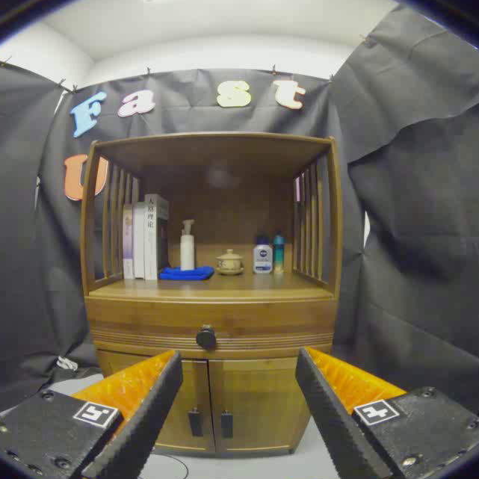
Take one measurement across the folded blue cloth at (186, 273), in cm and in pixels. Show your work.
Real size ≈ 15.2 cm
Edges: (160, 273), (212, 273)
Size in the image = 212 − 160 = 52 px
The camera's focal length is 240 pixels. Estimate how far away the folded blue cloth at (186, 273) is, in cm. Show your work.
Distance from the camera = focal length × real size / size in the image = 240 × 15.2 / 52 = 70.2 cm
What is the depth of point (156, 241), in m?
0.652
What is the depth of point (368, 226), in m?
1.093
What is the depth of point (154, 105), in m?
1.018
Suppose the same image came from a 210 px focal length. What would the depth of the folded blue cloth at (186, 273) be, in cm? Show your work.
Distance from the camera = focal length × real size / size in the image = 210 × 15.2 / 52 = 61.4 cm
